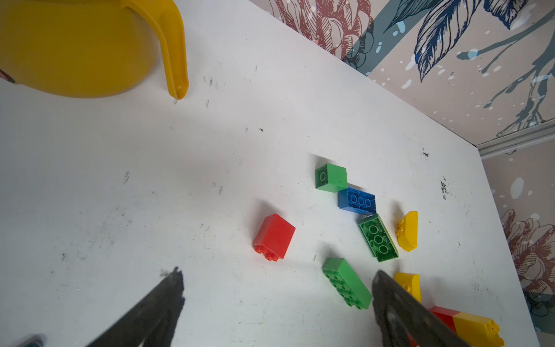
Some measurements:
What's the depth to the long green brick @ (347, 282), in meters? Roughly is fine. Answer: approx. 0.25 m
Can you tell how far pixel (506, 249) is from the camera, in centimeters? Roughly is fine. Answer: approx. 55 cm
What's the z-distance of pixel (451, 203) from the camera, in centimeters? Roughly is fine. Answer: approx. 49 cm
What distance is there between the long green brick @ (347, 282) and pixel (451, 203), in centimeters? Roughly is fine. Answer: approx. 43 cm
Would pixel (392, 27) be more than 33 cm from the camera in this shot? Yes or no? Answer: yes
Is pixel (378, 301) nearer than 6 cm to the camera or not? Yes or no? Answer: no
